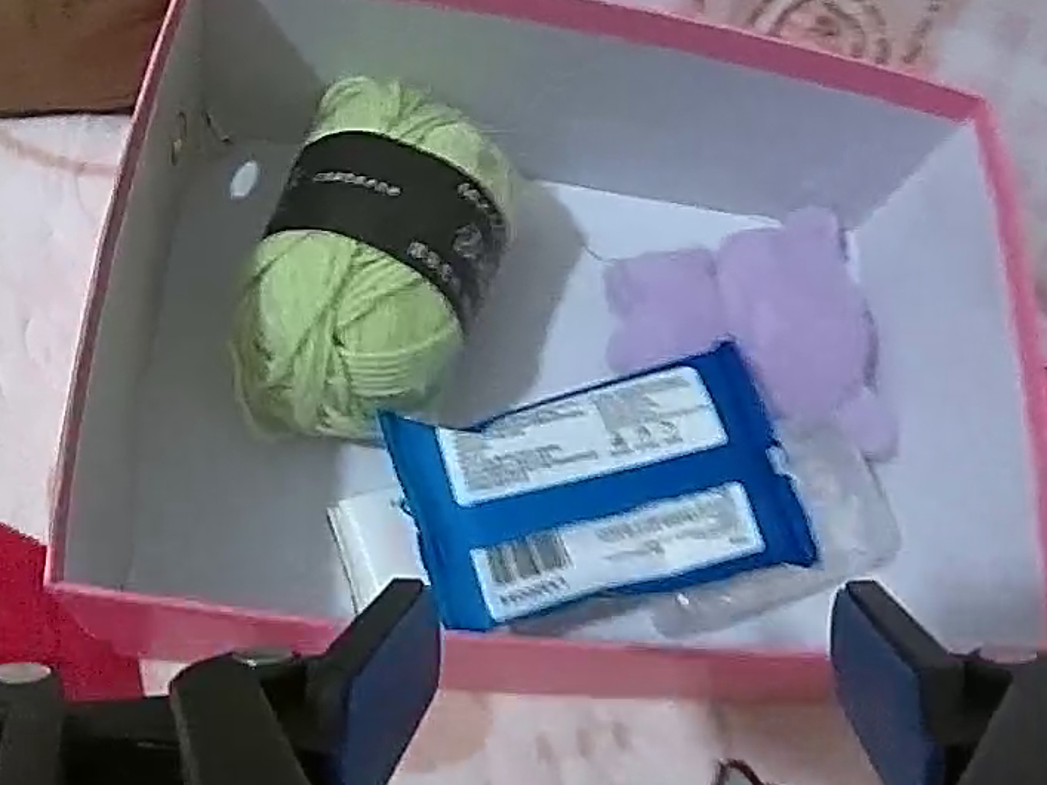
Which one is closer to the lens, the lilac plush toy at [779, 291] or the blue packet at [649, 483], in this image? The blue packet
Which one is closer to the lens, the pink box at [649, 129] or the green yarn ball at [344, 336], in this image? The green yarn ball
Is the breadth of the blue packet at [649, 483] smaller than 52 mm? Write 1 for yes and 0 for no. 0
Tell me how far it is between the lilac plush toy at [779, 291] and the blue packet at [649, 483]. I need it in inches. 4.0 in
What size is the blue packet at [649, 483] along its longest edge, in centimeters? 11.9 cm
